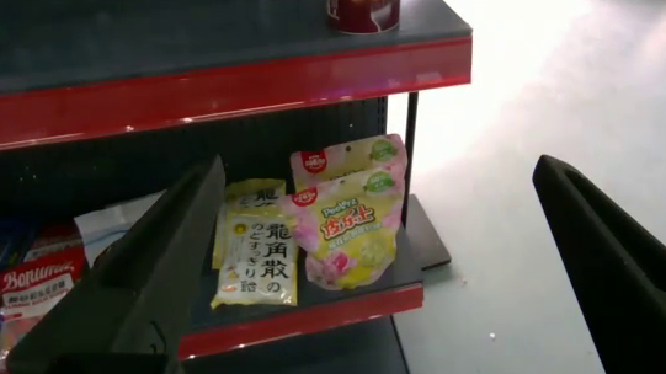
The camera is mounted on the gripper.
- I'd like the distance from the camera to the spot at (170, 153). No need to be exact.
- 30 in
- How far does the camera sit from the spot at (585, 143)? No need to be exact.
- 66 in
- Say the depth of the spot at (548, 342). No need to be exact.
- 45 in
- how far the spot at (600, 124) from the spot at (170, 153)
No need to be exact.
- 71 in
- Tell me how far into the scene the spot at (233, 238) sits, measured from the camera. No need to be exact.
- 28 in
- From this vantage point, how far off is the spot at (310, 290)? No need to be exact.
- 26 in
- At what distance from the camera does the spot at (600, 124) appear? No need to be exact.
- 69 in
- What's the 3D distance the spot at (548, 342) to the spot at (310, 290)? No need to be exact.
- 34 in
